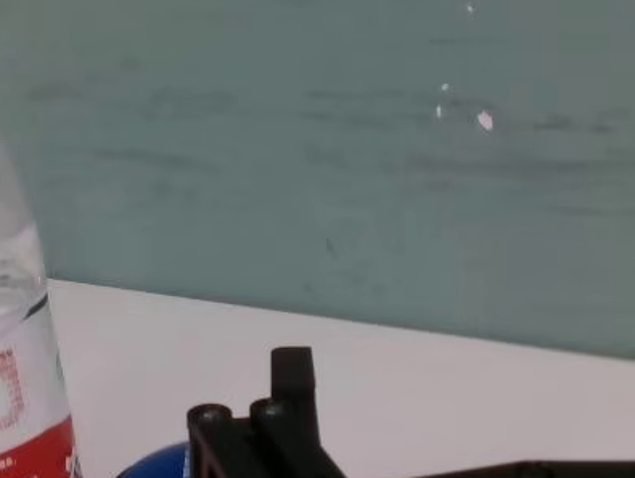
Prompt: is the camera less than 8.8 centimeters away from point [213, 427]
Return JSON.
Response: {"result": false}

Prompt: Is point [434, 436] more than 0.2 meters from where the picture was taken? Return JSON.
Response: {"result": true}

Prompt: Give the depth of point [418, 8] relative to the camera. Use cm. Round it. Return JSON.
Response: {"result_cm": 51}

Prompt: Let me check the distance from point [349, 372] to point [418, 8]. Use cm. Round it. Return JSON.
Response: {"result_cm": 20}

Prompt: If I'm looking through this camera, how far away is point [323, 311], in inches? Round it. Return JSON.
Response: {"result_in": 24}

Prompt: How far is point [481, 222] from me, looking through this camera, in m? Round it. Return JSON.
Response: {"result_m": 0.53}

